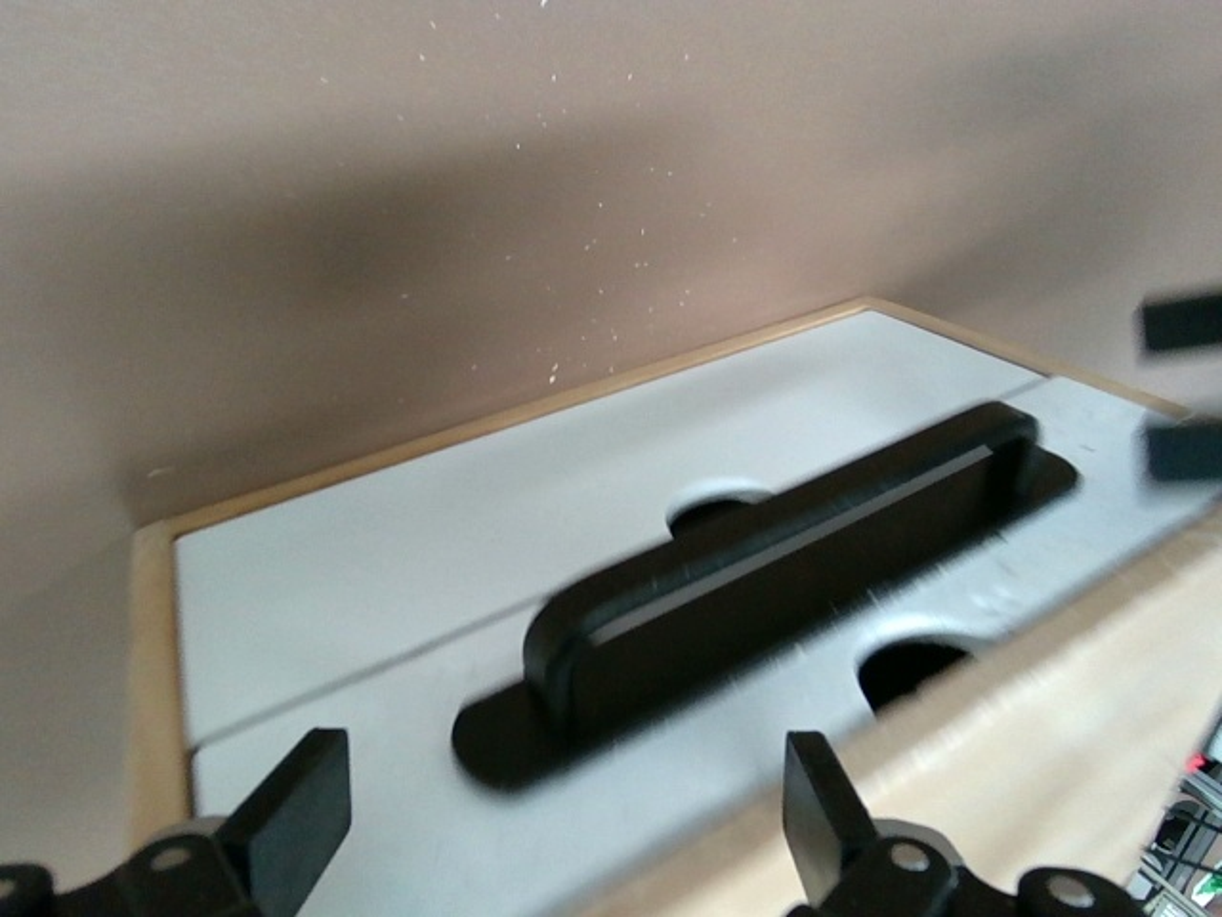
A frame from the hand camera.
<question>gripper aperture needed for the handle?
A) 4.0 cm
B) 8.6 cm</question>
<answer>A)</answer>
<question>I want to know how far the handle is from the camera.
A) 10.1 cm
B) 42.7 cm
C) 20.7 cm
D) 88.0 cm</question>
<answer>C)</answer>
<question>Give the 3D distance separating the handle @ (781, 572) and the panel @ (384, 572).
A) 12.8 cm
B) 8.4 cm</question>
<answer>A)</answer>
